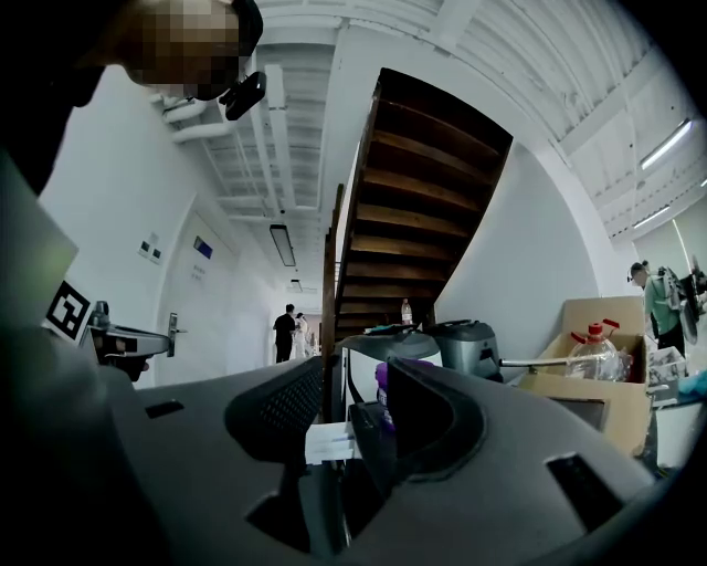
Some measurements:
Question: Checking: how far is the point at (204, 311) from my camera right now?
Answer: Approx. 1299 mm

Question: hey which is further back, the point at (489, 360) or the wooden staircase seen at (420, 211)
Answer: The wooden staircase seen at (420, 211)

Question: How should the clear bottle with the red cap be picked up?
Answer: Grip it gently around the body so the thin plastic doesn't get crushed, and lift it straight up.

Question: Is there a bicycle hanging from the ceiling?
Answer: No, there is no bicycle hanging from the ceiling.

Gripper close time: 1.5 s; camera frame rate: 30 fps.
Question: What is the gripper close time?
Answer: The gripper close time is 1.5 s.

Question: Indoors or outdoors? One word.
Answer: Indoors

Question: What's the depth of the spot seen at (381, 388) in this frame?
Answer: Approx. 387 mm

